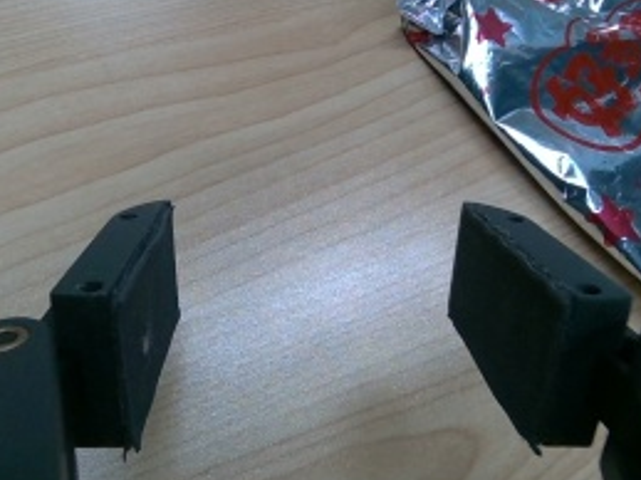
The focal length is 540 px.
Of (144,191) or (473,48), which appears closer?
(144,191)

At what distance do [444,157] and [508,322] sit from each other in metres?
0.087

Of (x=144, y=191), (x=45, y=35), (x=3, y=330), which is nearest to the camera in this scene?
(x=3, y=330)

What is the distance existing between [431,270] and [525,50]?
0.082 meters

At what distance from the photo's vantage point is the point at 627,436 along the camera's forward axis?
0.072 metres

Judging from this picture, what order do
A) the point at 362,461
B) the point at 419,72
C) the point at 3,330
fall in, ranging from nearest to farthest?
the point at 3,330
the point at 362,461
the point at 419,72

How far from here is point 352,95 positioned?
0.172 metres

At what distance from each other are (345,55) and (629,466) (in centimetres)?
14.6

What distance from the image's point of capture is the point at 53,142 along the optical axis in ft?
0.464

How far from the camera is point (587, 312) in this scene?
74 millimetres

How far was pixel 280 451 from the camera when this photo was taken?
0.114m

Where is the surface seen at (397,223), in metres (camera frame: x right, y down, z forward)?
(0.021, -0.004, 0.150)

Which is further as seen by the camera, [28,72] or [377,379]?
[28,72]

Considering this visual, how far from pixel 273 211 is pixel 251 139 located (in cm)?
2.5

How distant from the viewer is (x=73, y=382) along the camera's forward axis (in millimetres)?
72

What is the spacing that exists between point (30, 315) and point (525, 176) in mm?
143

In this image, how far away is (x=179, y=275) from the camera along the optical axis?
129mm

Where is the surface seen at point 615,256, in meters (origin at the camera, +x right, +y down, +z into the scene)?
(0.083, 0.005, 0.158)

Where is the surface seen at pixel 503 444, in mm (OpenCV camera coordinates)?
(42, 47, 125)

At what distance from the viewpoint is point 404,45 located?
0.621 feet

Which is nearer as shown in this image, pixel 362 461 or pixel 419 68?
pixel 362 461

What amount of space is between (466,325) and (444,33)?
117 millimetres

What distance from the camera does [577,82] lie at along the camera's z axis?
0.174 m
